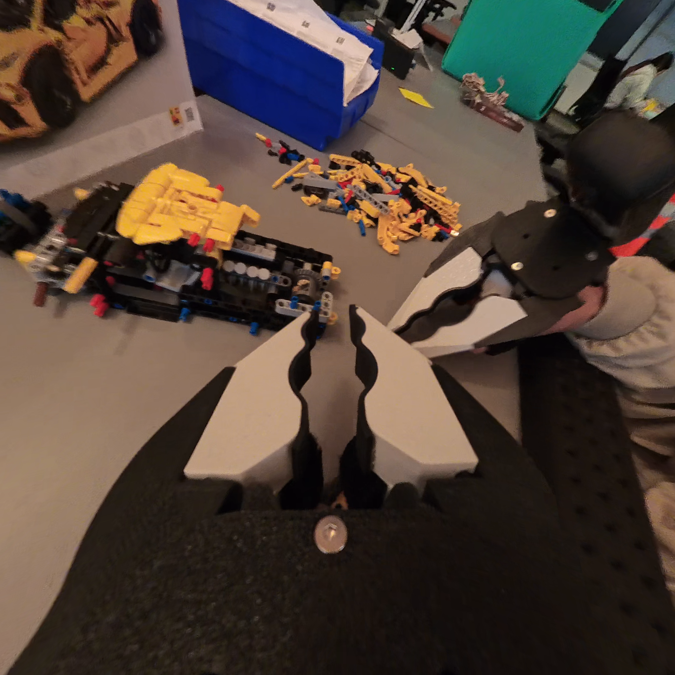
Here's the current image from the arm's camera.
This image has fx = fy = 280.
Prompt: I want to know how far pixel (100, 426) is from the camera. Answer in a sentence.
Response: Pixel (100, 426) sits 0.155 meters from the camera.

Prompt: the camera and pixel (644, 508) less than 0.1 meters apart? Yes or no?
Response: no

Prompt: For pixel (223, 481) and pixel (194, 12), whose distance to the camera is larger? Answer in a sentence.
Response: Out of pixel (223, 481) and pixel (194, 12), the one further from the camera is pixel (194, 12).

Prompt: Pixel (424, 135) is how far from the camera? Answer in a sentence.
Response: Looking through the camera, pixel (424, 135) is about 0.577 meters away.

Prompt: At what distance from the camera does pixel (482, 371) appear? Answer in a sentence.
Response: Looking through the camera, pixel (482, 371) is about 0.266 meters away.

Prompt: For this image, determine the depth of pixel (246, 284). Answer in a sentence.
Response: The estimated depth of pixel (246, 284) from the camera is 0.218 meters.

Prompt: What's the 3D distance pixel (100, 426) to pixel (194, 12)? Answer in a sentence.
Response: Going straight from pixel (100, 426) to pixel (194, 12) covers 0.459 meters.

